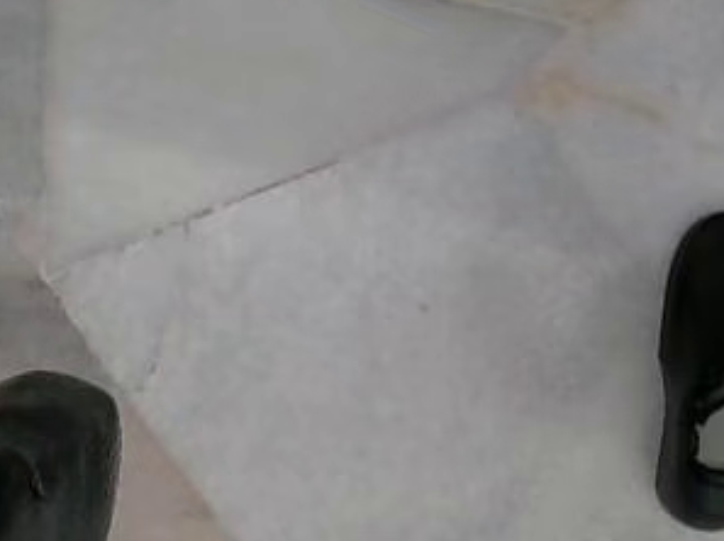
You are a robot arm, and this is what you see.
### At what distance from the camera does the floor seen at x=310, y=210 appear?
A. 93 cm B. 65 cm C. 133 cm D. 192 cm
B.

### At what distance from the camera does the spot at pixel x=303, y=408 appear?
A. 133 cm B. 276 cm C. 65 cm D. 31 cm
C.

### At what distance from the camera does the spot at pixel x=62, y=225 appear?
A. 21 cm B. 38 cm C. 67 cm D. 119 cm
C.

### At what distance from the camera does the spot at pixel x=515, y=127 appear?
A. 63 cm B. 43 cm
A.

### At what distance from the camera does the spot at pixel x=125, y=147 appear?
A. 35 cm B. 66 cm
B.

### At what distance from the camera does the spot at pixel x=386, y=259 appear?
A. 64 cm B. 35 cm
A.

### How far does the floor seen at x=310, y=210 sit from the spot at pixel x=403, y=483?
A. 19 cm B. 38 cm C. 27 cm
A.

